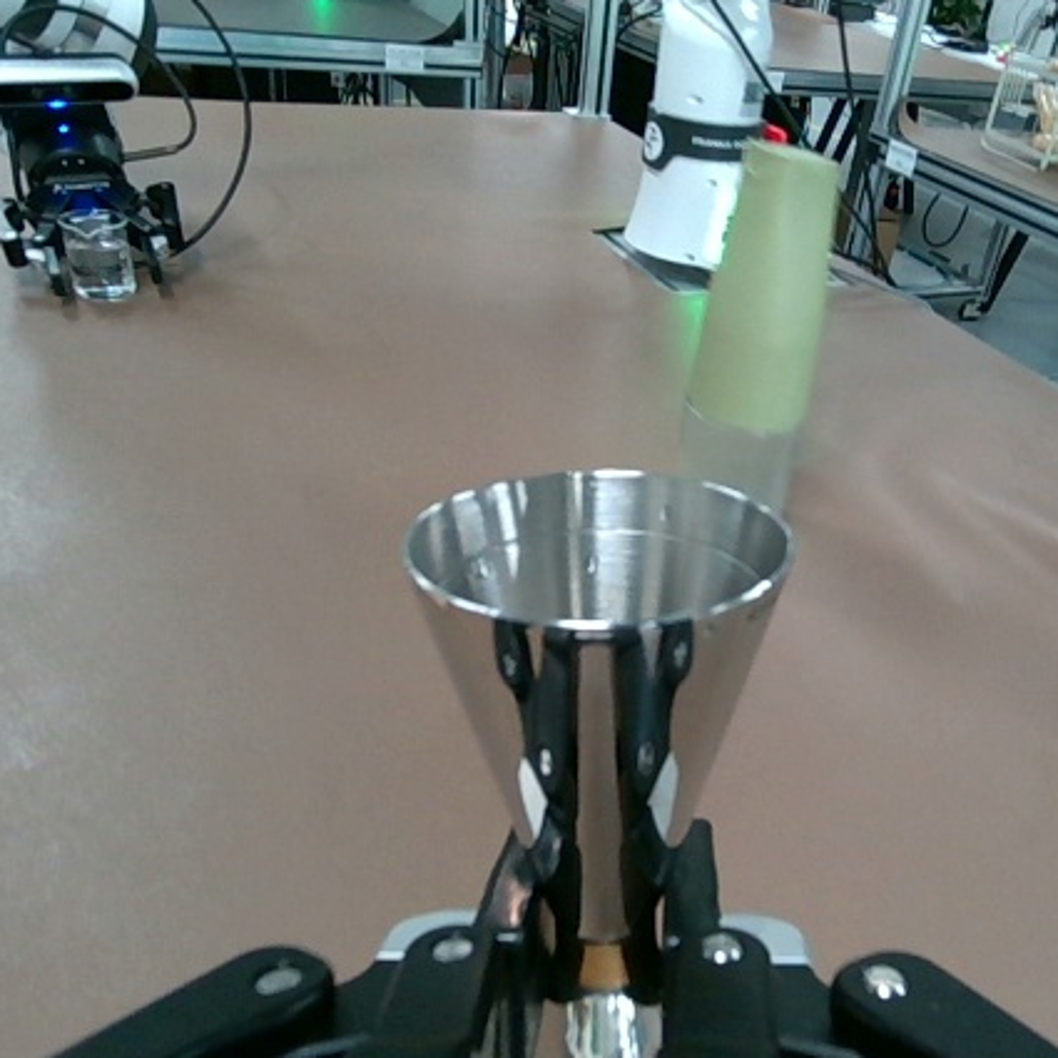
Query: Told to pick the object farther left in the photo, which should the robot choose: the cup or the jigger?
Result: the cup
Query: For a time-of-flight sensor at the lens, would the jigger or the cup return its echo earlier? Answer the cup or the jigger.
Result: the jigger
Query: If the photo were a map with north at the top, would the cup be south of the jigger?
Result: no
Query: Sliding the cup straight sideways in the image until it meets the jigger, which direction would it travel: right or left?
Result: right
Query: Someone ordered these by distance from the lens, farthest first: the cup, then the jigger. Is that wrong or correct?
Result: correct
